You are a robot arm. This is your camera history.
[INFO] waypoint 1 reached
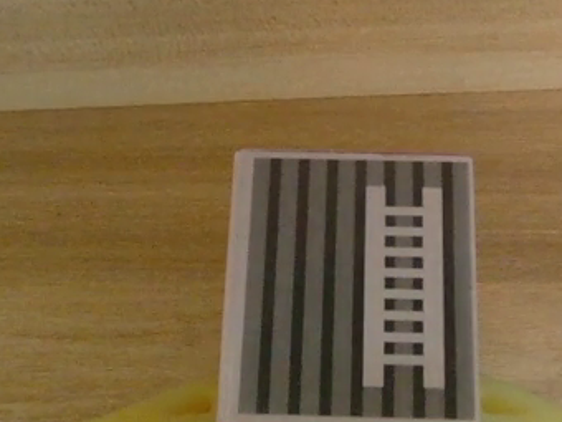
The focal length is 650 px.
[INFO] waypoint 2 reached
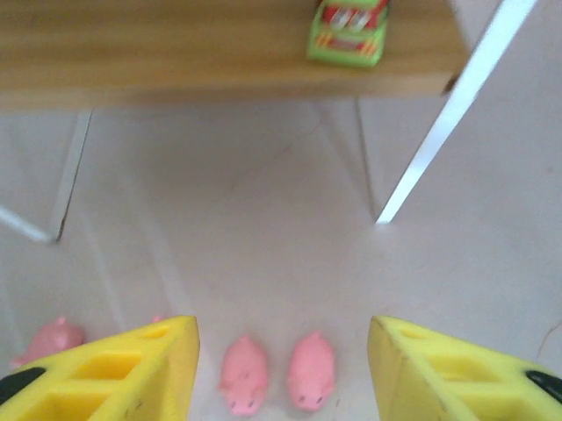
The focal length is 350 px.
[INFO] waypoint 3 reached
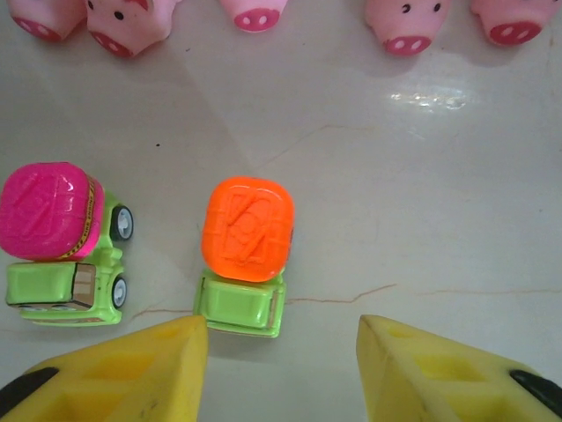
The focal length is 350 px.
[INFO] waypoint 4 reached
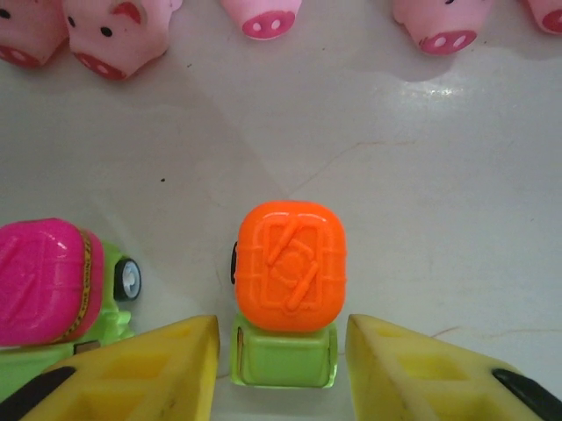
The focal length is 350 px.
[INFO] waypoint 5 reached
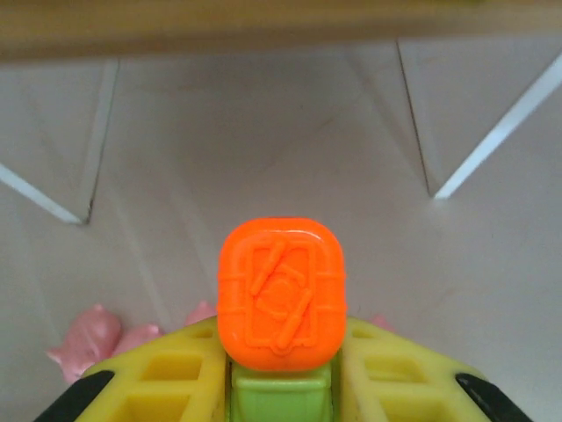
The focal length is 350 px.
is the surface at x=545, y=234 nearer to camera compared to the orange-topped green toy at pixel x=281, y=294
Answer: Nope.
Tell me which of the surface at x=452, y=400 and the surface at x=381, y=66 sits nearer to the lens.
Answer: The surface at x=452, y=400.
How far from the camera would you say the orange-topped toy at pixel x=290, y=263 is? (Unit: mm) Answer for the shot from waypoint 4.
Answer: 74 millimetres.
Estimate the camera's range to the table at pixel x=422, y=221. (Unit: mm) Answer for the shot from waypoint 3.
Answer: 132 millimetres.
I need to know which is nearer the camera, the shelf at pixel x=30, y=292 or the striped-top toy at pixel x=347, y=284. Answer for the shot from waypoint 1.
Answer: The striped-top toy.
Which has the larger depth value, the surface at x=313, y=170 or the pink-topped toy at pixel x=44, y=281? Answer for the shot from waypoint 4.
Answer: The surface at x=313, y=170.
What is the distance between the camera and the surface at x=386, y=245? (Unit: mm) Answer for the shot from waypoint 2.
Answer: 284 millimetres.
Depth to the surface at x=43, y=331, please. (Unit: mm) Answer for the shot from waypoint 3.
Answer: 124 millimetres.
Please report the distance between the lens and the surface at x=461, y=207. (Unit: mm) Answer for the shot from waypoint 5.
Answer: 264 millimetres.
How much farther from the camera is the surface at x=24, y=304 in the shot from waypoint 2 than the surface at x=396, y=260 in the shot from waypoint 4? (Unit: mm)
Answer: 162 millimetres.
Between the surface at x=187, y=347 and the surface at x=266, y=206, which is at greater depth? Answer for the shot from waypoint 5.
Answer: The surface at x=266, y=206.
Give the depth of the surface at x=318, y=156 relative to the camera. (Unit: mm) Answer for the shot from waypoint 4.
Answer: 116 millimetres.
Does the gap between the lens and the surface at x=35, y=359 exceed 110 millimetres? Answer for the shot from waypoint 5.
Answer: Yep.
